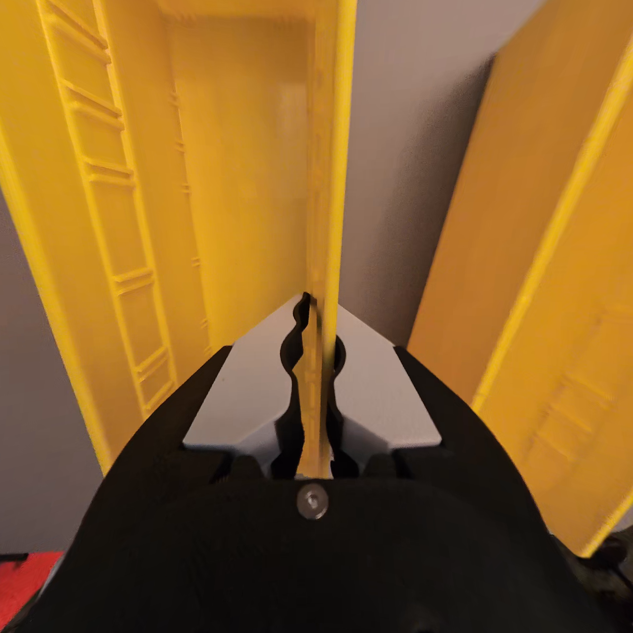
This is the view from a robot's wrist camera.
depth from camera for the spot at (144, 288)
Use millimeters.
135 mm
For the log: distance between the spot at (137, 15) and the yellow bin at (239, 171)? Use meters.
0.071 m
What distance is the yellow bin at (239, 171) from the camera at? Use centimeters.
16.5 cm
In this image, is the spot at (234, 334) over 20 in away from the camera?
Nope
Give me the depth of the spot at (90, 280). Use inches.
4.2 in
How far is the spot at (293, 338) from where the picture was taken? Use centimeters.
10.2 cm
